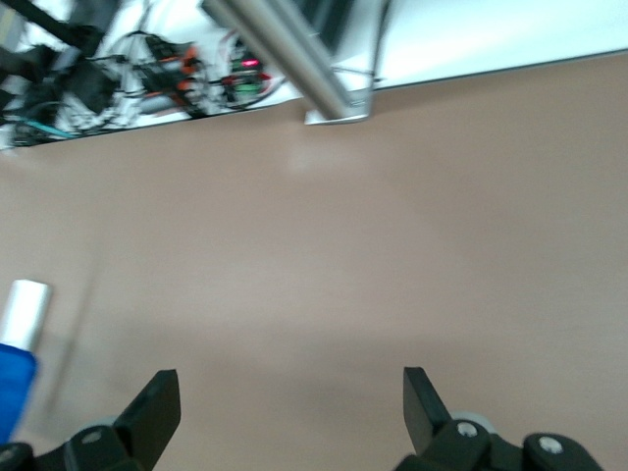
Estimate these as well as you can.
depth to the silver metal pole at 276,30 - 33.3cm
